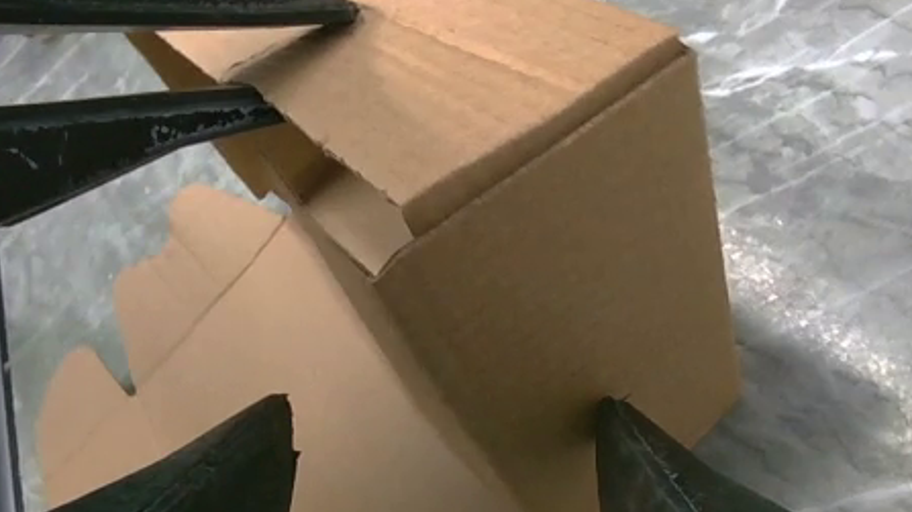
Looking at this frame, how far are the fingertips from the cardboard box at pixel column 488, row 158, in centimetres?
6.0

